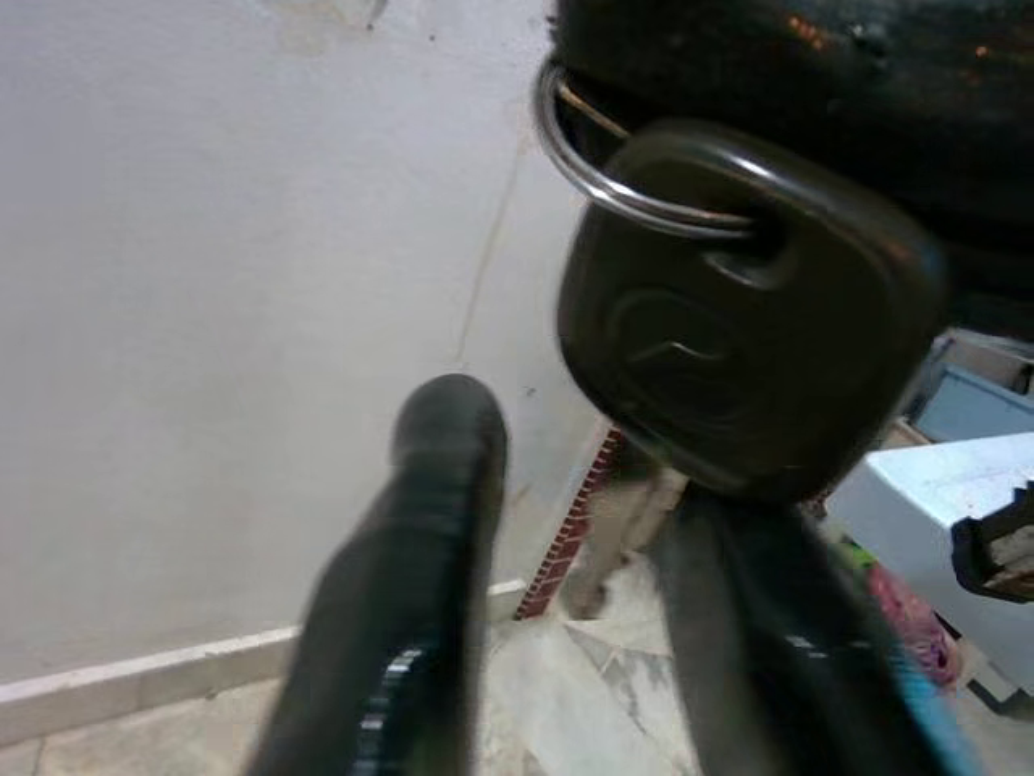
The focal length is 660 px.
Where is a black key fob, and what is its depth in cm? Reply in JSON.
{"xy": [755, 359], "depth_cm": 6.3}
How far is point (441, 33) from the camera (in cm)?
57.4
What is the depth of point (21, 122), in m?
0.46
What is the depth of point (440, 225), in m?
0.68
